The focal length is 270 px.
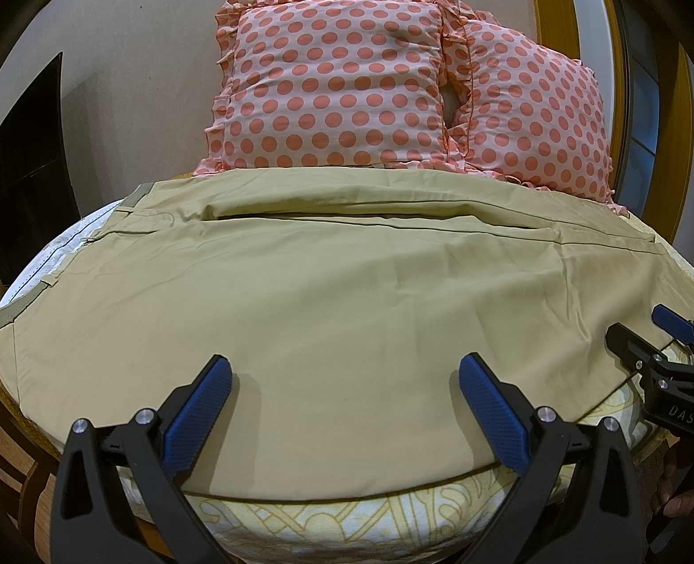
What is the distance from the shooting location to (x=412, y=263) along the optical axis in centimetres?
17.9

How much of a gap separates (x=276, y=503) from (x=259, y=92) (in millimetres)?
530

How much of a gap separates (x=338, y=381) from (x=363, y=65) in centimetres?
49.1

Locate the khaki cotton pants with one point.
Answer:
(348, 304)

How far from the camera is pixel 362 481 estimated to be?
0.248 feet

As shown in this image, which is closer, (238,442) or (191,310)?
(238,442)

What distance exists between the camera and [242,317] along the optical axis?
14.2cm

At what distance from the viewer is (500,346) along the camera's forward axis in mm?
121

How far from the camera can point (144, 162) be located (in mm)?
534

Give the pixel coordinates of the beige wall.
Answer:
[138,81]

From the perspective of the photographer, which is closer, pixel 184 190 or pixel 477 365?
pixel 477 365

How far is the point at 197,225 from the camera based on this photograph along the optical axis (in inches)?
8.79

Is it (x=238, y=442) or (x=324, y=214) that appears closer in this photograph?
(x=238, y=442)

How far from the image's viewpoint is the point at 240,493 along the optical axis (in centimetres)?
6.8

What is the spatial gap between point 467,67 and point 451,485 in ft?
2.115

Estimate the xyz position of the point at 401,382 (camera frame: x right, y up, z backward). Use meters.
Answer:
(0.023, -0.043, -0.110)

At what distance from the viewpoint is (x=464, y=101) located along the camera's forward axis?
450mm

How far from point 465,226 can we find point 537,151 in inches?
13.49

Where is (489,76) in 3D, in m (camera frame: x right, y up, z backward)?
(0.276, 0.399, -0.361)
